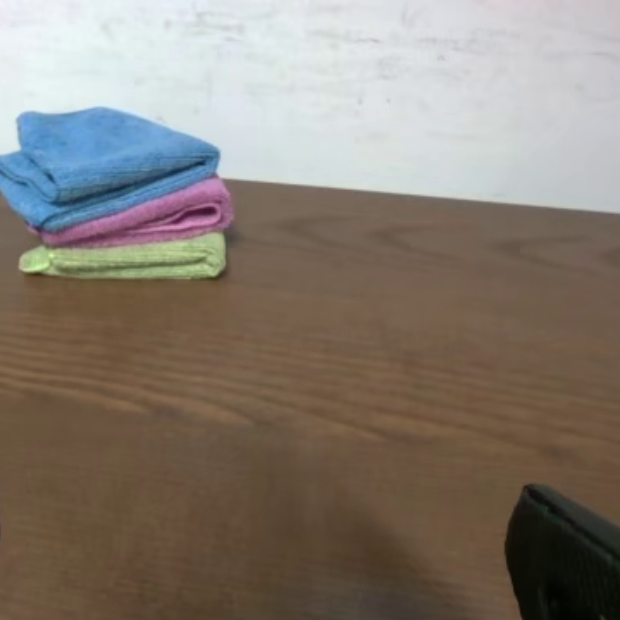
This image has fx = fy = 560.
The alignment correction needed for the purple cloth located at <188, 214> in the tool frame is 2 inches left and 2 inches down.
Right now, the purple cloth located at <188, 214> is 15 inches from the gripper tips.
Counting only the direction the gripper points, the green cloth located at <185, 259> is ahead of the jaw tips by 13 inches.
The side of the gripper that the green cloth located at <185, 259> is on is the left.
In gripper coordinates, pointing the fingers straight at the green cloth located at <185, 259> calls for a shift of 2 inches left and 3 inches down.
